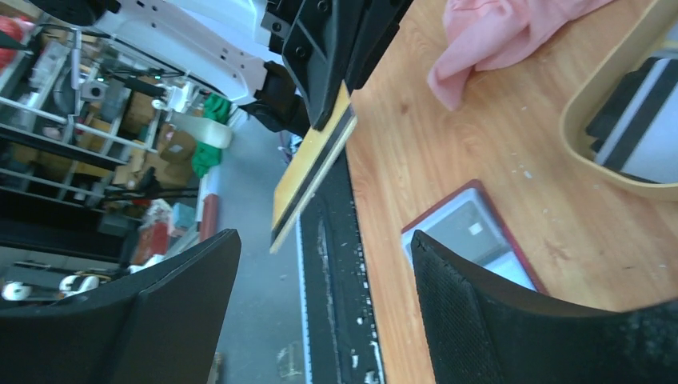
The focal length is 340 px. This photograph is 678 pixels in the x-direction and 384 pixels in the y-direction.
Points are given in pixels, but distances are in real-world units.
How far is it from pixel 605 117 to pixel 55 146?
479.9cm

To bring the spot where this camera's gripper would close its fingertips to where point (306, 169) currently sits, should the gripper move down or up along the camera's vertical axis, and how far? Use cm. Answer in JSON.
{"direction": "up", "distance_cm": 3.0}

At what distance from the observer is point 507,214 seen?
318mm

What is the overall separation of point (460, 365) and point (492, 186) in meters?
0.283

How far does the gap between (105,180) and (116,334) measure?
507.4cm

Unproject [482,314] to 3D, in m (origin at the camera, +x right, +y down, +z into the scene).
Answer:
(0.032, 0.027, 0.074)

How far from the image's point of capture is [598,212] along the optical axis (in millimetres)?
264

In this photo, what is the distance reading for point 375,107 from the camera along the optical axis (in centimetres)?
51.7

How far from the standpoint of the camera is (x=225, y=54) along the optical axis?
461 millimetres

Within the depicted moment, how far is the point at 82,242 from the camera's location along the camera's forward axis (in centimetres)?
368.0

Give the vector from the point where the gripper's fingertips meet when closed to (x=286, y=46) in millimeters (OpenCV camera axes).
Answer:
(-25, -109, 63)

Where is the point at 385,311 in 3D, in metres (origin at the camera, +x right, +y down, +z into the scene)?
(0.056, 0.137, 0.388)

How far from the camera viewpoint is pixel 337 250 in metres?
0.480

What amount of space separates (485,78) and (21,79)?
460.0 centimetres

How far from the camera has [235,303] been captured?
650mm

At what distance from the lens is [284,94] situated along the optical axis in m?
0.525

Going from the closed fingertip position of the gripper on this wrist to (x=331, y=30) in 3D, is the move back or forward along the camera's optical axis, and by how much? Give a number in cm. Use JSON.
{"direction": "forward", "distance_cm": 4.0}

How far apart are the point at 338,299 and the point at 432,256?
359mm

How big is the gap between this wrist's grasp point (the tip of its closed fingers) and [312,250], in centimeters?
38.0

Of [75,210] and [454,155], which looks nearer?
[454,155]

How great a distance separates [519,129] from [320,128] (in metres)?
0.251

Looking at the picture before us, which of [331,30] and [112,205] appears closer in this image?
[331,30]

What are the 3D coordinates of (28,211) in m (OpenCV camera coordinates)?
(-3.374, 0.236, 3.737)

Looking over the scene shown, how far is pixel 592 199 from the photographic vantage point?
27.0cm

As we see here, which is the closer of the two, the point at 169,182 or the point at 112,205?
the point at 169,182

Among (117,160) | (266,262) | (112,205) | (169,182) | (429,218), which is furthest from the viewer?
(112,205)

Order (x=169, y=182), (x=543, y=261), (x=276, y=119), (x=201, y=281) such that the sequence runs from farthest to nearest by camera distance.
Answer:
(x=169, y=182)
(x=276, y=119)
(x=543, y=261)
(x=201, y=281)
